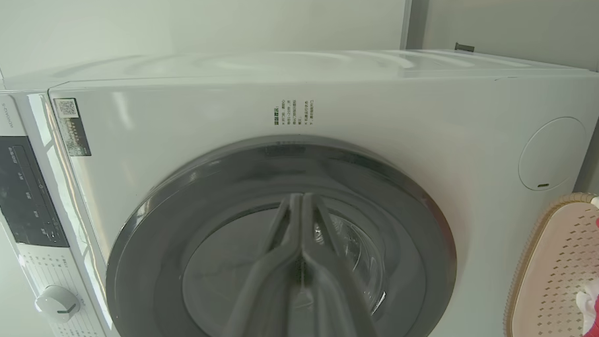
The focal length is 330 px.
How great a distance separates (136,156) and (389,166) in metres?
0.305

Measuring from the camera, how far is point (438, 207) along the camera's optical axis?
1.441 feet

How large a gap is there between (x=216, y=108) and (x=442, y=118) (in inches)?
10.77

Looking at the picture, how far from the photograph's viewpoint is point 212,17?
93.7 cm

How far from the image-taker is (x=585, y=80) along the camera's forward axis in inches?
16.03

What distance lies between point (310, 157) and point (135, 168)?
208 mm

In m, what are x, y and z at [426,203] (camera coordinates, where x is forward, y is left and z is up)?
(0.426, -0.170, -0.046)

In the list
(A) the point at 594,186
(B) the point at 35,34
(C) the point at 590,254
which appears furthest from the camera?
(B) the point at 35,34

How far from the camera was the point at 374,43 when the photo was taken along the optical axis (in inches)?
38.78

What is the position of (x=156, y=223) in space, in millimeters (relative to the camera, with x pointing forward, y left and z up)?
(406, 175, -67)

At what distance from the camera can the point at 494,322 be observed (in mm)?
554

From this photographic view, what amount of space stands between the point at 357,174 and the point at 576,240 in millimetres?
285

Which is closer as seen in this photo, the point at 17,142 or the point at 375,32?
the point at 17,142

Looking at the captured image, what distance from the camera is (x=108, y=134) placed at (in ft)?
1.261

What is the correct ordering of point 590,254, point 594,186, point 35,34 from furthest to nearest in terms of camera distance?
point 35,34
point 594,186
point 590,254

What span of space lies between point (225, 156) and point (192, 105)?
66 millimetres

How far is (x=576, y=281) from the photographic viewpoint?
40.7cm

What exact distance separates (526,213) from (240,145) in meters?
0.428

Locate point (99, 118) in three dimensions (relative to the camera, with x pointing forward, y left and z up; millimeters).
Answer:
(378, 221, 55)

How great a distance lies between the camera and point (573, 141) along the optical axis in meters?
0.433

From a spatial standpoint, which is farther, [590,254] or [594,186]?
[594,186]

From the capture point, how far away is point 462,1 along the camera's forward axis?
0.811 meters
